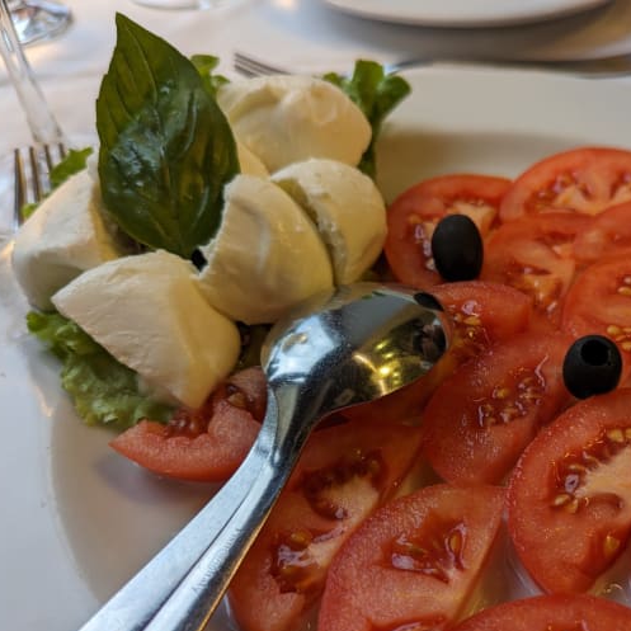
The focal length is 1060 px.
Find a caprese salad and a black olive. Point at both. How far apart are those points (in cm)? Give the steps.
Caprese salad: at (476, 411), depth ≈ 29.9 cm
Black olive: at (457, 248), depth ≈ 32.7 cm
Gap in the image plane ≈ 5.0 cm
Depth gap = 32.7 - 29.9 = 2.8 cm
Distance = √(gap in the image plane² + depth gap²) = √(5.0² + 2.8²) = 5.7 cm
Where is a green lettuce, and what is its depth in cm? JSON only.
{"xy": [94, 376], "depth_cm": 30.4}
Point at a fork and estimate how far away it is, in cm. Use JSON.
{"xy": [565, 66], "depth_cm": 42.3}
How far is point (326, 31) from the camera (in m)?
0.455
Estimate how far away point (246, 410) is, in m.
0.300
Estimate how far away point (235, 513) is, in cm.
26.1
